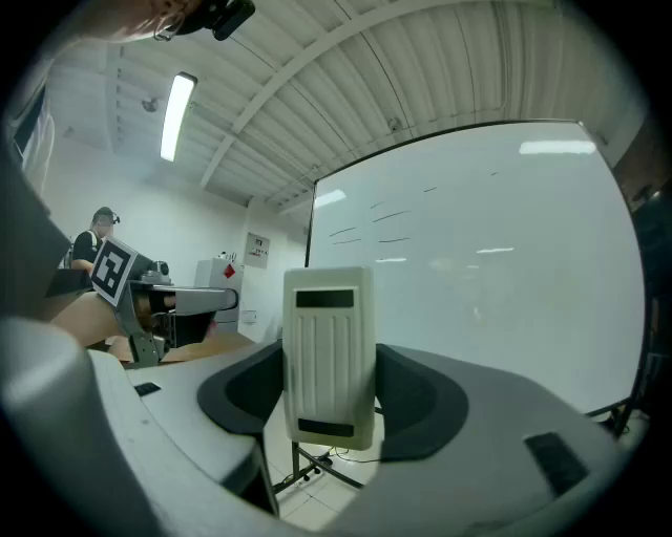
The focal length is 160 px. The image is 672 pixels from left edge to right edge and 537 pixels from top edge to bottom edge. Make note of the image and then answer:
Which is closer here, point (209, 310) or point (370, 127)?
point (209, 310)

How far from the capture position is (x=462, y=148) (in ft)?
0.89

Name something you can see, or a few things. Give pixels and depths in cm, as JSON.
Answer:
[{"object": "eraser", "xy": [328, 358], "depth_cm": 9.1}]

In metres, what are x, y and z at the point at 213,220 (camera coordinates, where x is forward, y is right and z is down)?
(1.828, -1.709, -0.658)

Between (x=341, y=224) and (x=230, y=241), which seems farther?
(x=230, y=241)

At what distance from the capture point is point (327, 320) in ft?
0.31

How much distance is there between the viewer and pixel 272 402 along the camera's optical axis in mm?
80

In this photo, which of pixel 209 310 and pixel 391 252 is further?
pixel 391 252

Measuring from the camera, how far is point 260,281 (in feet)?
7.56

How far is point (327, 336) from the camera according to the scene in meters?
0.09

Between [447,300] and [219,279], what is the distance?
6.549ft

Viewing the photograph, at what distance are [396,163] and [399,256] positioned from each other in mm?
276

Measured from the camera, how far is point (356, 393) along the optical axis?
86 millimetres

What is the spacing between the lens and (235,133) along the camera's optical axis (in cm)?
106.8

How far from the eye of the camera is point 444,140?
0.979 ft

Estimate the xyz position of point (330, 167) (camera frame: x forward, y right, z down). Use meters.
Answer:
(1.589, -0.072, -1.125)

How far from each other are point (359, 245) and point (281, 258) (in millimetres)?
2421

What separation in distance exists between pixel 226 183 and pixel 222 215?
0.47 m
